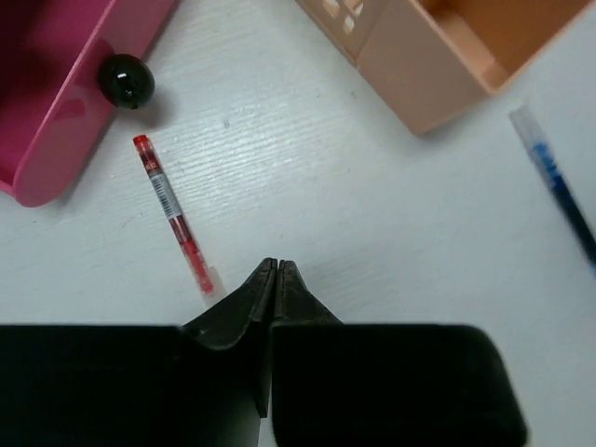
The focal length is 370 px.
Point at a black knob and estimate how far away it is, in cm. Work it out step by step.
Pixel: (127, 83)
Endpoints: (102, 93), (148, 70)
Size in the image = √((148 − 102)² + (93 − 70)²) = 51 px
True size ≈ 2.9 cm
Depth = focal length × true size / size in the image = 370 × 2.9 / 51 = 21.0 cm
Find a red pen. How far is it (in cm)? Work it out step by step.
Pixel: (172, 209)
Endpoints: (139, 136), (211, 294)
Size in the image = √((211 − 139)² + (294 − 136)²) = 174 px
True size ≈ 11.5 cm
Depth = focal length × true size / size in the image = 370 × 11.5 / 174 = 24.5 cm
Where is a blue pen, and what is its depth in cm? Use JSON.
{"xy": [528, 129], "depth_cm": 26.4}
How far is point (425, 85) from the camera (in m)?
0.20
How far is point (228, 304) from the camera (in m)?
0.10
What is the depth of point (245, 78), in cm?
24.9
